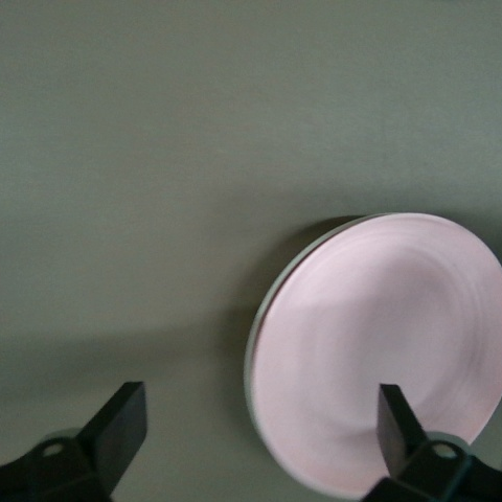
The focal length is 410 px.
[request] Which way, and how far, should the hand shift sideways to be centered on the pale pink plate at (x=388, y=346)? Answer in m.
[reply] 0.082 metres right
[request] Along the gripper's axis, how far is the pale pink plate ahead of the jaws? Answer in m.
[reply] 0.122 metres
